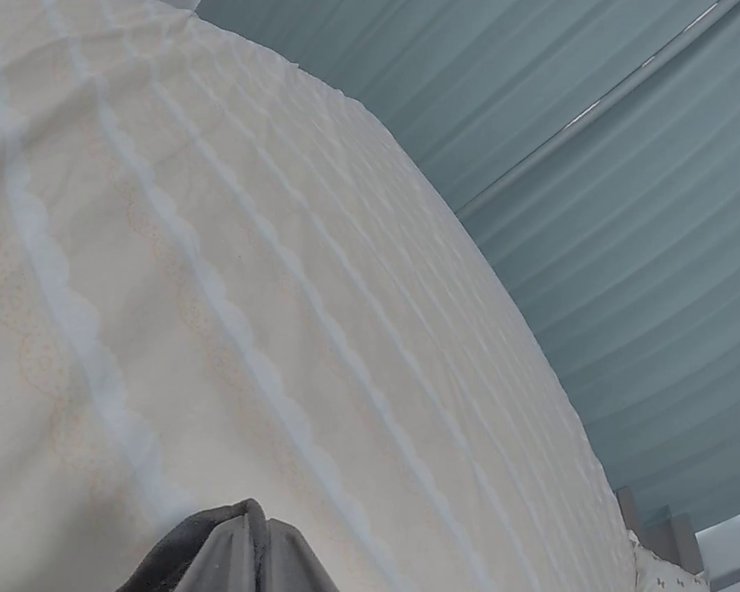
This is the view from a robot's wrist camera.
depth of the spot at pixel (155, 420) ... 11.3 centimetres
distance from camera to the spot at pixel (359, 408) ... 21.7 centimetres
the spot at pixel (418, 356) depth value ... 32.5 centimetres
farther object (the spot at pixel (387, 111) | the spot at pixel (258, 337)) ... the spot at pixel (387, 111)
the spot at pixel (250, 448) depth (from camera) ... 14.0 centimetres
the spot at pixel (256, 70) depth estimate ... 50.1 centimetres
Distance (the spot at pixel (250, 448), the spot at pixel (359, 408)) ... 8.9 centimetres
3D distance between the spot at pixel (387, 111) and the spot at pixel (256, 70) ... 99.9 centimetres
